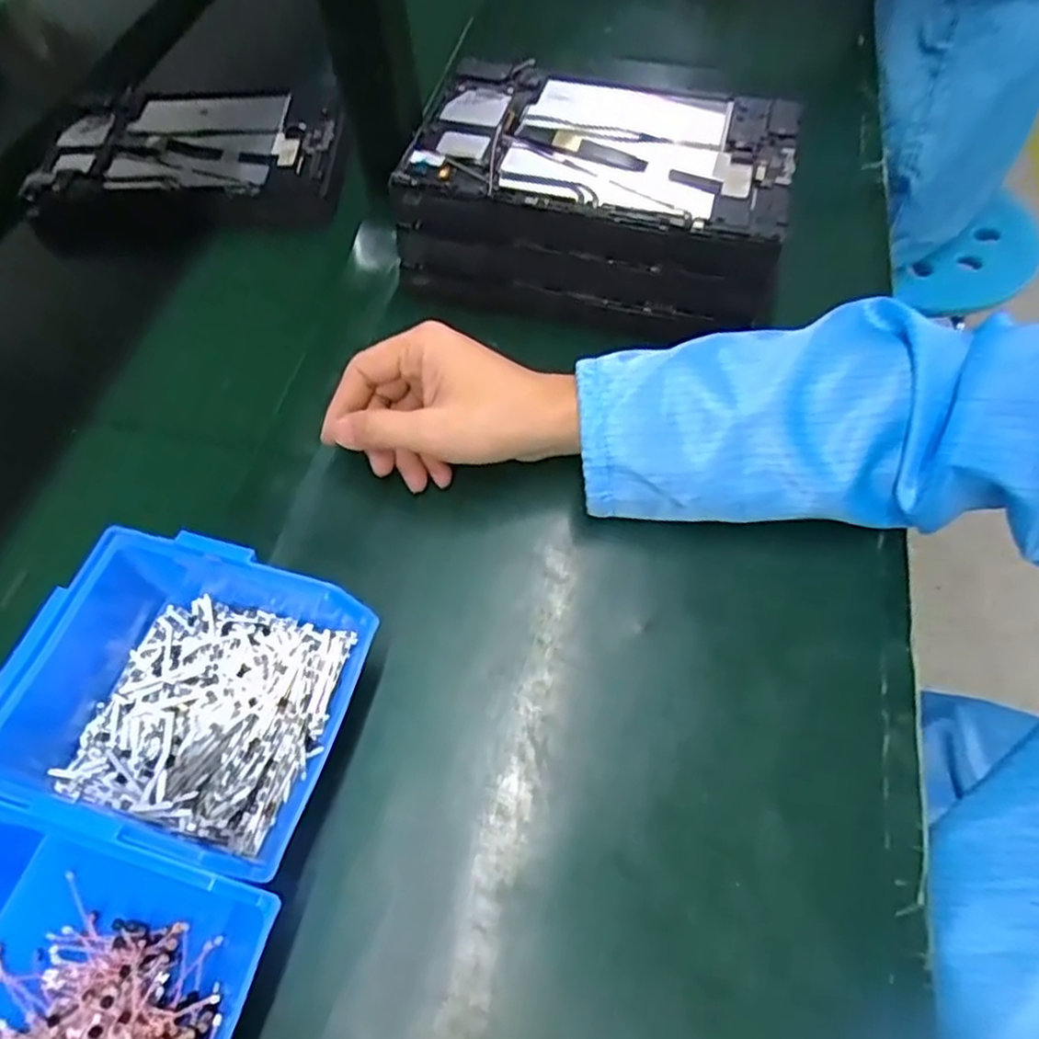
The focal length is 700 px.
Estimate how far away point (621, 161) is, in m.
0.461
